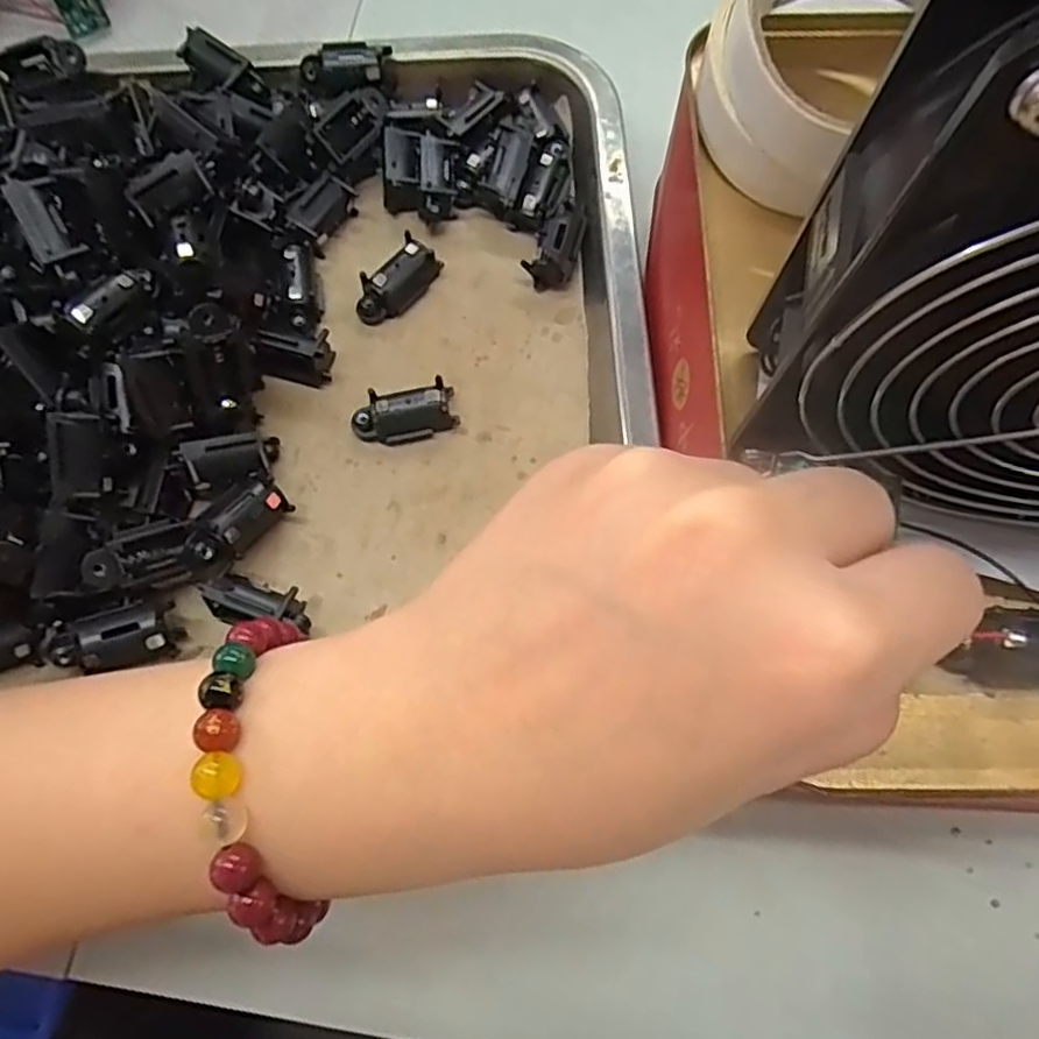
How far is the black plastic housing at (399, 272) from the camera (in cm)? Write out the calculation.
Opposite edges: (358, 318), (433, 249)
Real size ≈ 3.8 cm
Size in pixels = sqrt((433 - 358)^2 + (318 - 249)^2) = 102 px
Focal length ≈ 730 px
Distance = focal length * real size / size in pixels = 730 * 3.8 / 102 = 27.2 cm
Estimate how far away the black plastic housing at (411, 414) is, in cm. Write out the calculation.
Opposite edges: (350, 422), (450, 402)
Real size ≈ 3.6 cm
Size in pixels = sqrt((450 - 350)^2 + (422 - 402)^2) = 102 px
Distance = focal length * real size / size in pixels = 730 * 3.6 / 102 = 25.8 cm
